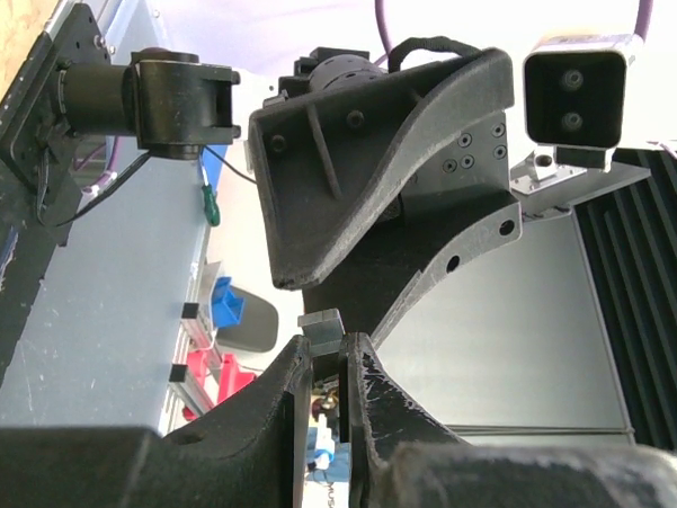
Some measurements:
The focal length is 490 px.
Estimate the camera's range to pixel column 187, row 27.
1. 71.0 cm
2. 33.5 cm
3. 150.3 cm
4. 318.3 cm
1.

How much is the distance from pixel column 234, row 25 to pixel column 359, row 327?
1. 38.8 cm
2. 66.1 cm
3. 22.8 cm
2.

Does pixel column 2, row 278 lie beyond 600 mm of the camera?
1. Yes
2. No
2.

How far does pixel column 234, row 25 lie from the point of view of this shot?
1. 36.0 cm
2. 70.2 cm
2.

